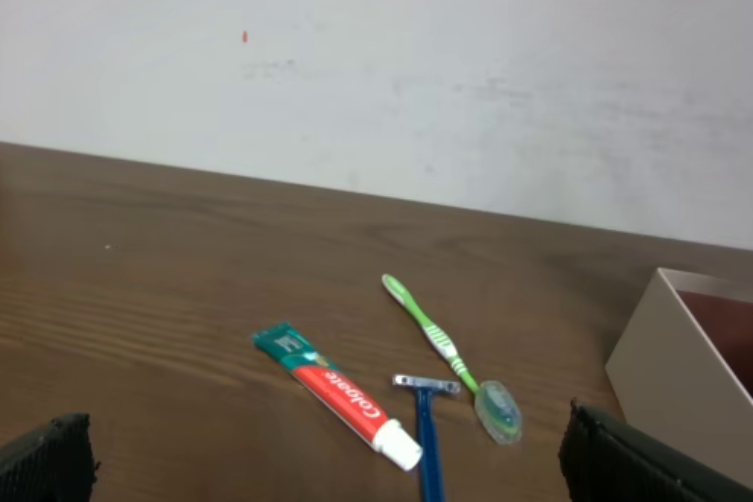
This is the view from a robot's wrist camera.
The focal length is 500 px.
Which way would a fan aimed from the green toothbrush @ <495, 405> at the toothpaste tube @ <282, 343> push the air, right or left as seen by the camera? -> Left.
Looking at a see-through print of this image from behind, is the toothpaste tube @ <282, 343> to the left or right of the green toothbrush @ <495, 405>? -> Right.
